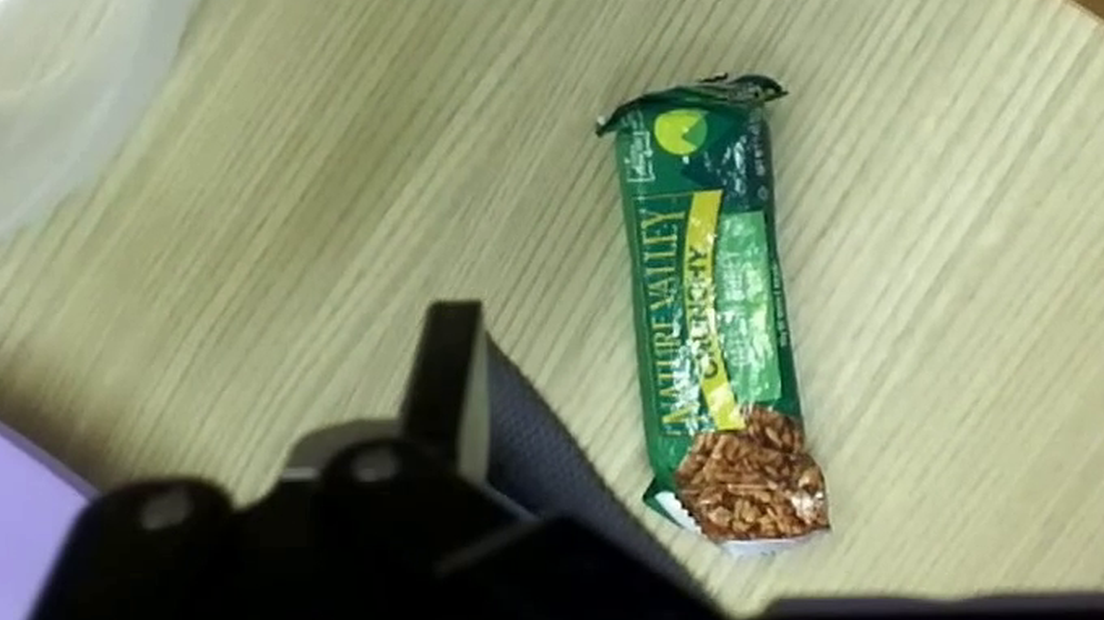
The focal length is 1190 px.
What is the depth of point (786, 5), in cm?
34.3
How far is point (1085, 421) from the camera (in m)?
0.344
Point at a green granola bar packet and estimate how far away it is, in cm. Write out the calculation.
Pixel: (734, 468)
Edge pixels: (688, 85), (737, 553)
Span in the image = sqrt((737 - 688)^2 + (553 - 85)^2) = 471 px
Real span ≈ 13.2 cm
Depth = focal length * real span / span in the image = 1190 * 13.2 / 471 = 33.4 cm
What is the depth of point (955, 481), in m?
0.347
